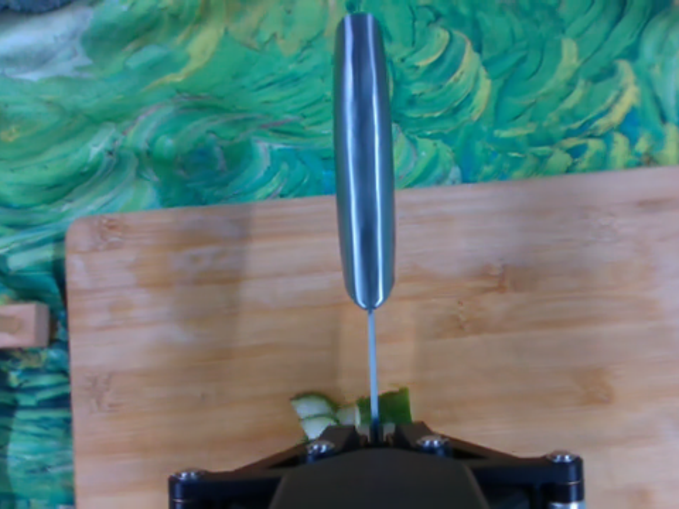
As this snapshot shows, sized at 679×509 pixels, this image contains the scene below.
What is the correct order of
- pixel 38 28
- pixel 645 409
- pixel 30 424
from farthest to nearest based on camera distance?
pixel 38 28
pixel 30 424
pixel 645 409

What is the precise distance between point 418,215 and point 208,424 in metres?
0.151

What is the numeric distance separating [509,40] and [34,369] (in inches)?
12.31

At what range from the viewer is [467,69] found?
35.6 cm

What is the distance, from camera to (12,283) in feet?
1.150

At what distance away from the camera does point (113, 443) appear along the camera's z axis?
32.8cm

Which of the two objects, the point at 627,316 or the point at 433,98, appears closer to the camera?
the point at 627,316

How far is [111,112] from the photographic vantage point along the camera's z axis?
0.357 metres

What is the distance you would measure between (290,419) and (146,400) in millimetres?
73

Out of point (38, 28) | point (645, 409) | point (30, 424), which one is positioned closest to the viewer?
point (645, 409)

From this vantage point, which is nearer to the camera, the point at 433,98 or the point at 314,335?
the point at 314,335

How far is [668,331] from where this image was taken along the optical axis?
0.317 m

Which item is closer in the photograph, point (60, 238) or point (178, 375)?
point (178, 375)

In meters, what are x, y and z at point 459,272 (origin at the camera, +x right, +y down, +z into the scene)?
(0.062, 0.009, 0.327)

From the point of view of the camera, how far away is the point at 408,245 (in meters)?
0.331

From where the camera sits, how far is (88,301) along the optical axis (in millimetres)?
336

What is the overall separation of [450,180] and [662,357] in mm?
143

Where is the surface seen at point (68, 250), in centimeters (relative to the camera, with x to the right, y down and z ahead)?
(-13.9, -0.2, 34.0)

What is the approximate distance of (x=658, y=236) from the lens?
323mm

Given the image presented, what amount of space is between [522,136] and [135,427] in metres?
0.255

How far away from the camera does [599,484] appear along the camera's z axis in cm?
31.3

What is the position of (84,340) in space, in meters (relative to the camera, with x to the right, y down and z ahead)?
(-0.129, 0.043, 0.334)

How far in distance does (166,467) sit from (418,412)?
12.9 cm
